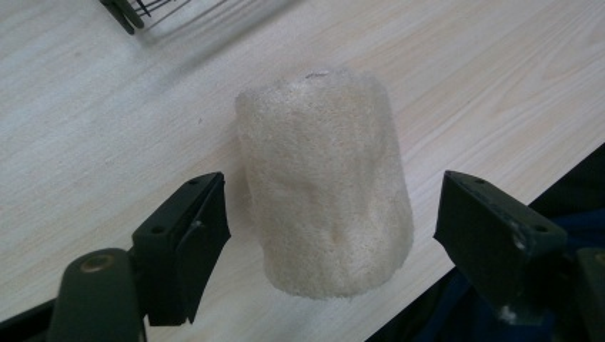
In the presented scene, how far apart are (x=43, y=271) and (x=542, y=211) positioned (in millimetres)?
369

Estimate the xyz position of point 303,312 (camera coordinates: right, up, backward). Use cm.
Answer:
(0.1, -8.0, -17.4)

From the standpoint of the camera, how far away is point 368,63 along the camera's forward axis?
0.162m

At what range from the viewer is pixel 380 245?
0.345ft

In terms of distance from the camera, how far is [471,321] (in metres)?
0.260

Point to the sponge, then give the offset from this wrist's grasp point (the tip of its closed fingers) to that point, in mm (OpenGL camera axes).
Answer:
(321, 185), offset (-4, 2, 10)

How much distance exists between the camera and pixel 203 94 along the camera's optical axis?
0.467ft

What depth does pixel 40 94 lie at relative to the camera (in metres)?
0.125

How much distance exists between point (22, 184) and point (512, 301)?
0.176 meters

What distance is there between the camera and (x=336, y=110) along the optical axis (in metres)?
0.100

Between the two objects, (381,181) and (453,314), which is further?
(453,314)

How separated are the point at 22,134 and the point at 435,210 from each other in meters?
0.210

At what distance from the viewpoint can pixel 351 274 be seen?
0.103 metres

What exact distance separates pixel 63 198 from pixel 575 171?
382mm

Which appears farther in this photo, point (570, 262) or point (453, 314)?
point (453, 314)

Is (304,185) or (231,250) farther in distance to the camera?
(231,250)

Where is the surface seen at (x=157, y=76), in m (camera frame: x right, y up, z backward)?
(-0.063, 0.042, -0.136)

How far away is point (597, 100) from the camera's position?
21.0 cm
